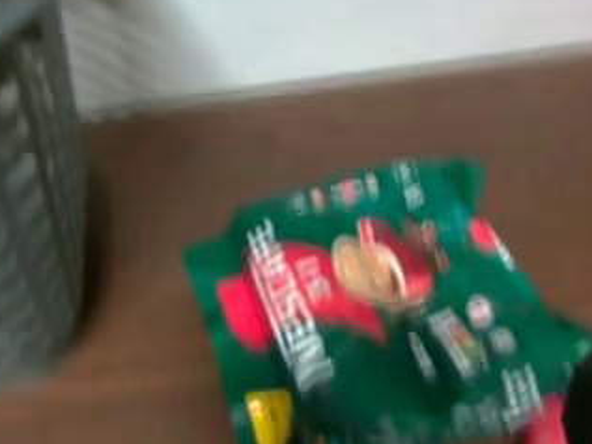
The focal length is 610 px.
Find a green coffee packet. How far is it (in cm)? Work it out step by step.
Position in the image: (396, 349)
Endpoints: (221, 364), (524, 276)
Apparent size = sqrt((524 - 221)**2 + (364 - 276)**2) = 316 px
Actual size ~ 20.3 cm
Distance = focal length * actual size / apparent size = 610 * 20.3 / 316 = 39.2 cm
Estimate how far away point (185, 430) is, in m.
0.395
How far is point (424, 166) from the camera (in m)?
0.449
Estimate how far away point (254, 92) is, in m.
0.675
